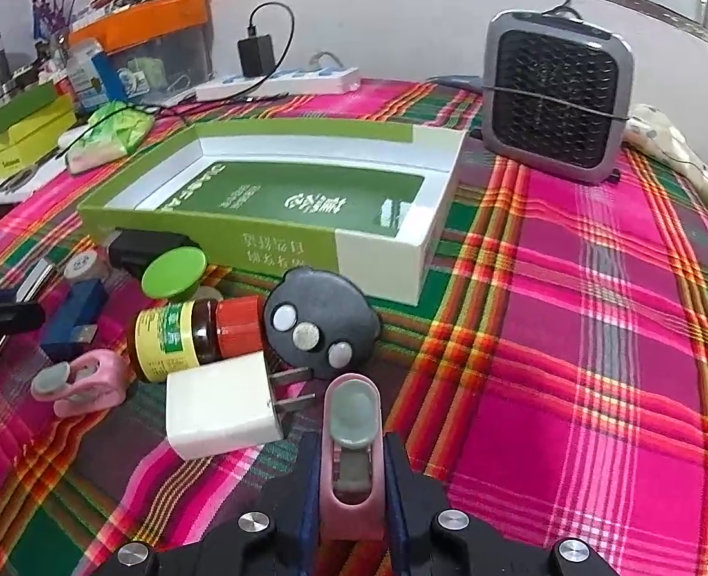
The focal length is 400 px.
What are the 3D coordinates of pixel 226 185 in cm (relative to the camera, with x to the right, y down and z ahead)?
(-9.8, -8.2, 29.0)

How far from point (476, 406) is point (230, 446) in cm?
9.2

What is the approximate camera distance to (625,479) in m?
0.11

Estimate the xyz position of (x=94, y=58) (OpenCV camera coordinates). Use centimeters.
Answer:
(-47.8, -46.0, 54.1)

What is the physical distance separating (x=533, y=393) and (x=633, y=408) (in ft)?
0.16

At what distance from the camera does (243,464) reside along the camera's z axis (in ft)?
0.42

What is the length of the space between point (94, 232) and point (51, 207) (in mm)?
185

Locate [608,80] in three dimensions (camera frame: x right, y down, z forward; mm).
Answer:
(180, -157, 213)

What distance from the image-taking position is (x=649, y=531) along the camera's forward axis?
0.09m

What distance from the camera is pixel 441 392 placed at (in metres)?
0.15

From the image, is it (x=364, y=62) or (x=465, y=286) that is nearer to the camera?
(x=465, y=286)

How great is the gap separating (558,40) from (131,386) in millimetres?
340

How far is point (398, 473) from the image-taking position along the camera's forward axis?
3.54 inches

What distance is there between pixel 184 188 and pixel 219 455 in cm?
23.8

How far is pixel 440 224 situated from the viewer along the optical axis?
20.6cm

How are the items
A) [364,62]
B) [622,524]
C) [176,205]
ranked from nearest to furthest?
[622,524] → [176,205] → [364,62]

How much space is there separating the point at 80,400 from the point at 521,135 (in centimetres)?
33.4

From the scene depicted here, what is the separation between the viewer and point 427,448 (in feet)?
0.43

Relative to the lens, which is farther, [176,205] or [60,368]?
[176,205]

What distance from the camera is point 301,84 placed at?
19.27 inches

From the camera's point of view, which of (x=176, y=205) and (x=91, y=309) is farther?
(x=176, y=205)

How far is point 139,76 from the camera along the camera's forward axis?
0.61 metres

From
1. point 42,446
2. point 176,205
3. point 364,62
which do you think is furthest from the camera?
point 364,62
